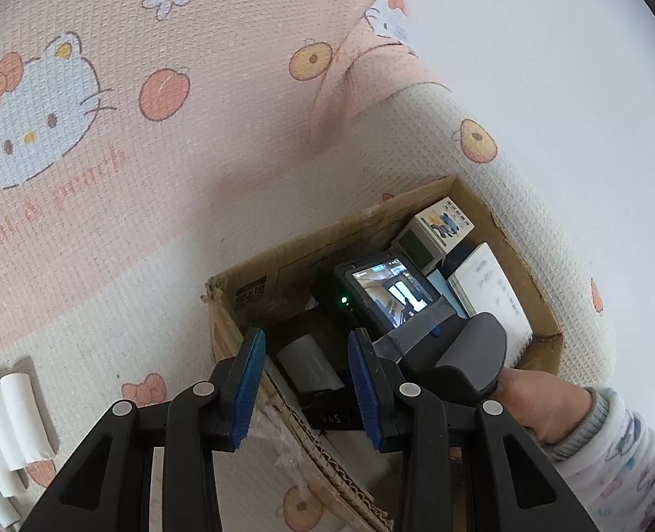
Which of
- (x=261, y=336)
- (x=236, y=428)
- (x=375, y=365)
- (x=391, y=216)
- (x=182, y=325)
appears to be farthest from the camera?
(x=182, y=325)

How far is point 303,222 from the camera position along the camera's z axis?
412 millimetres

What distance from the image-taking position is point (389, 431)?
68mm

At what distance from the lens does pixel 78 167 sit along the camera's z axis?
211 millimetres

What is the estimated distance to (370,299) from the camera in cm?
15.9

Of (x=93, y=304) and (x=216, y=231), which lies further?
(x=216, y=231)

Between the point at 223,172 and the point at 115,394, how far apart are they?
32.6cm

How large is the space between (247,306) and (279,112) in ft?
1.061

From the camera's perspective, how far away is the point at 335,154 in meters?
0.427

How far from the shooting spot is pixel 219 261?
343mm

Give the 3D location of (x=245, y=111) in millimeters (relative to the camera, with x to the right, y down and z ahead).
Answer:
(-111, -215, 340)

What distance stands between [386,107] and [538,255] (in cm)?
26.8

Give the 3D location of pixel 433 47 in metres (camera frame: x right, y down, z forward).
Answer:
(0.178, -0.349, 0.328)

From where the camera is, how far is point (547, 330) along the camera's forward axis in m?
0.264

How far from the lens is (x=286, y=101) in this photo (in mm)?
369

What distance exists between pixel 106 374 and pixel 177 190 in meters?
0.252

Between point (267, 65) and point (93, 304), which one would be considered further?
point (267, 65)

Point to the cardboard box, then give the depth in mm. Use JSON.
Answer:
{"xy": [243, 298], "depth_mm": 168}

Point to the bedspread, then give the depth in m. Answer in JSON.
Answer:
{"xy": [142, 243], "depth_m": 0.303}
